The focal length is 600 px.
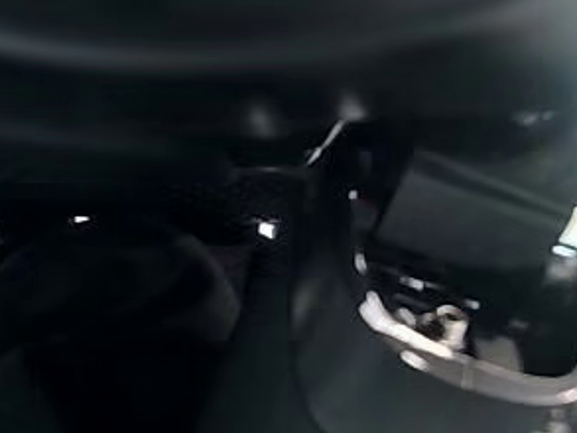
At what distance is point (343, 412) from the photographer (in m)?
0.06

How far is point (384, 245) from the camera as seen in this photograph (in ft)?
0.21

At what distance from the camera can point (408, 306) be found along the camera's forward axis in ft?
0.20

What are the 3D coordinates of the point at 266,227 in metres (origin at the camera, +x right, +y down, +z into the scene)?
(-0.004, 0.002, 0.107)

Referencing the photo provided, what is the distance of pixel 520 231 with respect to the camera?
6.7cm

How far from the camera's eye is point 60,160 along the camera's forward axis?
64mm

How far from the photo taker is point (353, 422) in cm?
6.0

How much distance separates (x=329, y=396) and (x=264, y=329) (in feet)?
0.04

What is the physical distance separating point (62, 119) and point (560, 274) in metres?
0.06

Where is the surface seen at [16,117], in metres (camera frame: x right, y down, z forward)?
(-0.026, -0.010, 0.058)

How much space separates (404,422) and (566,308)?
0.02 meters

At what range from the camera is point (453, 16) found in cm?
5.5

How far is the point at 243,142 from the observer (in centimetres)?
6.5

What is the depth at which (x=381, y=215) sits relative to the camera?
6.4 cm

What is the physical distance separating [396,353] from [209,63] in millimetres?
31

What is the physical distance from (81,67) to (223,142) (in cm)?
1.6

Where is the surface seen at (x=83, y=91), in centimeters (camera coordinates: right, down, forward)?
(-1.9, -1.2, 5.7)

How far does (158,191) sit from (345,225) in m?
0.03
